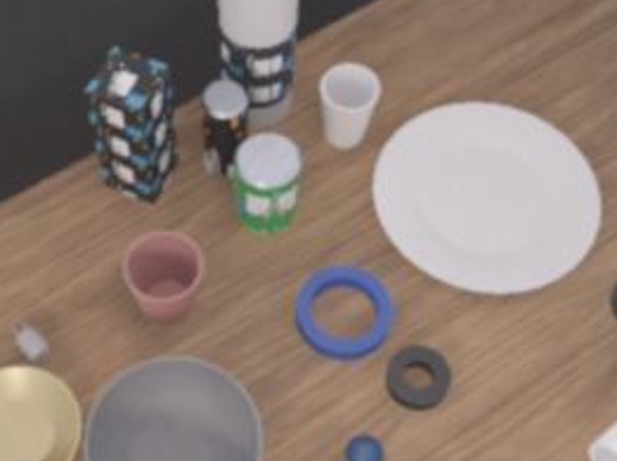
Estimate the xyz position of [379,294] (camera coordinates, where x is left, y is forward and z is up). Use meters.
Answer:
(-0.078, 1.151, -0.071)

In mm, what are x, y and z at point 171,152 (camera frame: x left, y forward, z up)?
(164, 1208, 93)

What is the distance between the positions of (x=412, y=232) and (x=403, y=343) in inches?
5.40

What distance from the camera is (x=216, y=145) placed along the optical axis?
3.868 feet

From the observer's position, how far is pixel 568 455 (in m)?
1.097

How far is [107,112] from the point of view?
3.546 feet

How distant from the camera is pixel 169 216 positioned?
3.981ft

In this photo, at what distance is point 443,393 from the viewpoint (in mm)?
1102

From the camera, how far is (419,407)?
110.2cm

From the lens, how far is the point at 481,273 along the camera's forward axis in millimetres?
1185

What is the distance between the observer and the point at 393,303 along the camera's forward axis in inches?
46.16

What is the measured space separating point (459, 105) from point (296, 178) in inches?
10.83

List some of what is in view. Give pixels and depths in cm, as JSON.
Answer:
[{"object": "cup", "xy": [348, 93], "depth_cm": 126.0}, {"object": "bottle", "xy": [258, 17], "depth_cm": 110.5}, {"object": "plate", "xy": [13, 431], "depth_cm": 106.7}]
